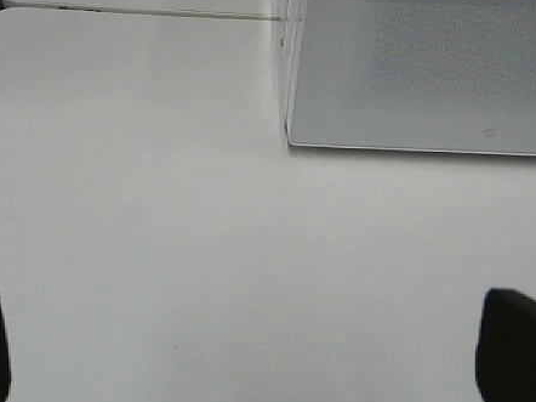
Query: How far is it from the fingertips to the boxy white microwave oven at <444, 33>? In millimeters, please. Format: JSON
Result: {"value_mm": 366}
